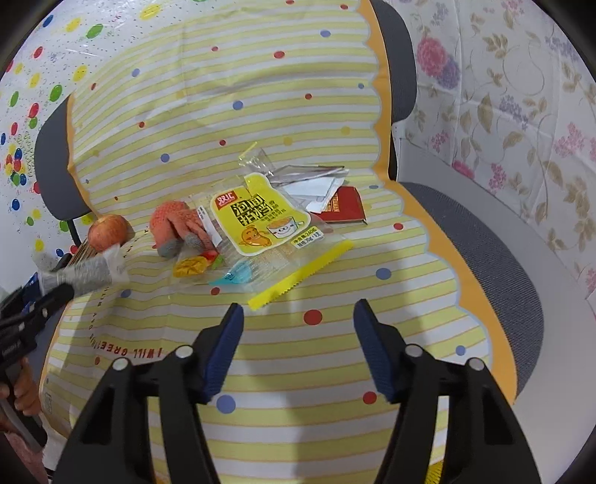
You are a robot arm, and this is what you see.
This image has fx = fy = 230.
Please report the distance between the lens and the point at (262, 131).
29.9 centimeters

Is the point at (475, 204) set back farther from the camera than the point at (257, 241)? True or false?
true

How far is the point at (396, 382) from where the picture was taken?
6.4 centimeters

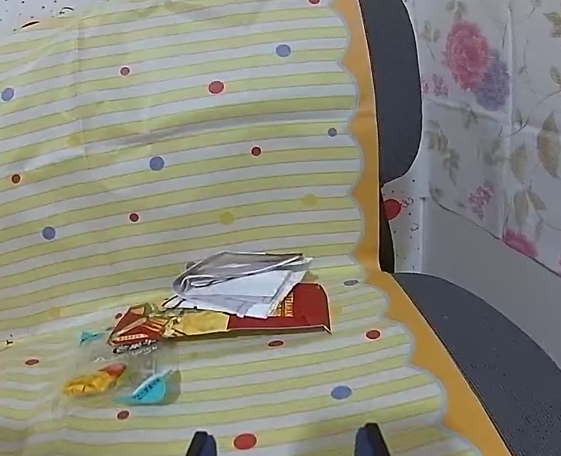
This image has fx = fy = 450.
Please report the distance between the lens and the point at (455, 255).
75.1 centimeters

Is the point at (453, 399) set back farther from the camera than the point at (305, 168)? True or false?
false

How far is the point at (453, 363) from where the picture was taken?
30.2 centimeters

